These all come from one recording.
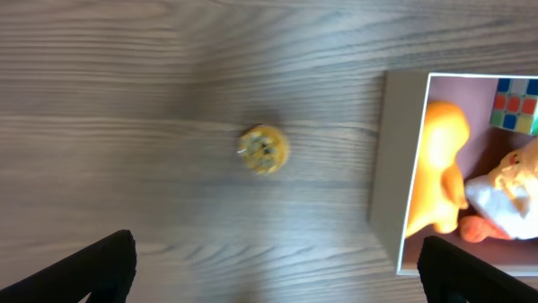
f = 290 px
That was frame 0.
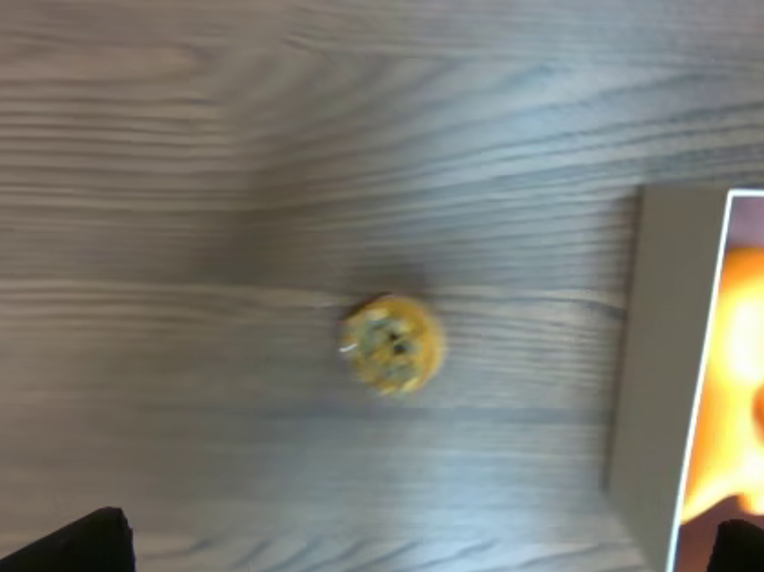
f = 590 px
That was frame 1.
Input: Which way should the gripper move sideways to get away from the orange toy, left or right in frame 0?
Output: left
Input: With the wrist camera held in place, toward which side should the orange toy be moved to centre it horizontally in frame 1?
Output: left
